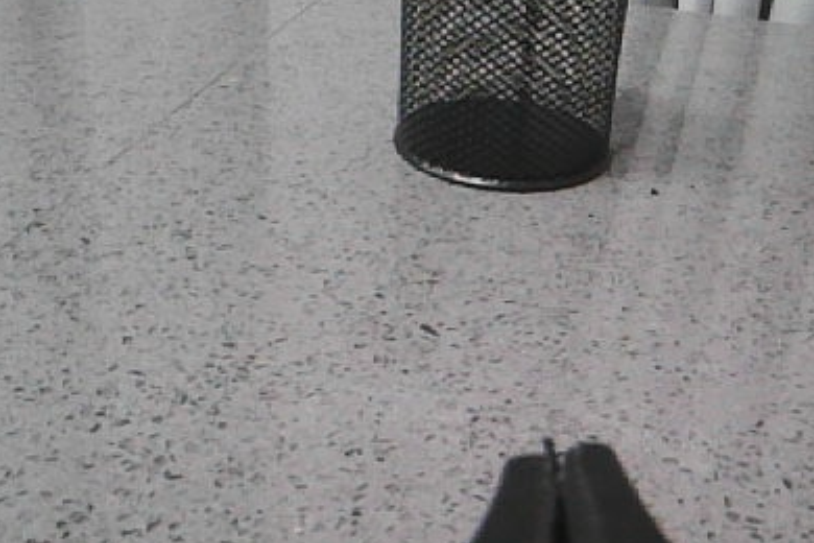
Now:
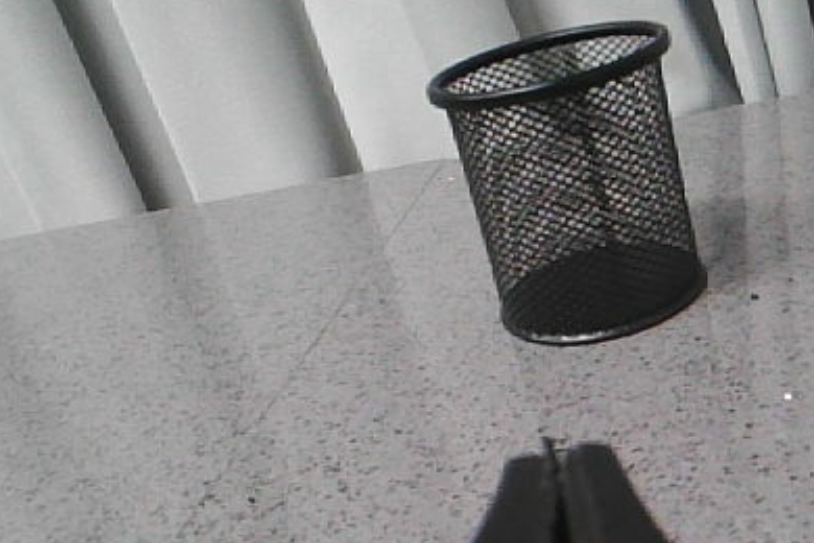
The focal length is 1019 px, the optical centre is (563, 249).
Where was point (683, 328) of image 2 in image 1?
[578, 201]
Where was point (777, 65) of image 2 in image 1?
out of view
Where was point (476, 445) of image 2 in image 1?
[344, 253]
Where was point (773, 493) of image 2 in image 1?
[636, 376]
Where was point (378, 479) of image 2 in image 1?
[231, 257]
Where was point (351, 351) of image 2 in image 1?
[224, 125]
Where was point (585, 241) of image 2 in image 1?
[500, 86]
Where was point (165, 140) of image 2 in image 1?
out of view
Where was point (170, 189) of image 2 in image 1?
out of view
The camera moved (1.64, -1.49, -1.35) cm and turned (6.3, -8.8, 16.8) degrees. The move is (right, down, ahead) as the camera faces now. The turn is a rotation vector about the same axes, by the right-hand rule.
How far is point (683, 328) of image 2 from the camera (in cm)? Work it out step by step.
In image 1: (578, 201)
Lens distortion: small
Without the rotation = (578, 201) rotated by (-6.3, 8.8, -16.8) degrees = (736, 286)
Shift in x = 736 - 683 = 53 px
Pixels from centre = 736 - 563 = 173 px
Depth = (focal length * move right - pixels from centre * move ahead) / shift = (1019 * 1.64 - 173 * (-1.35)) / 53 = (1671.16 - (-233.55)) / 53 = 1904.71 / 53 = 35.9 cm
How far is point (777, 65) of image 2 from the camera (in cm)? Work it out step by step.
In image 1: out of view, so can't triangulate
Estimated depth: about 60.5 cm
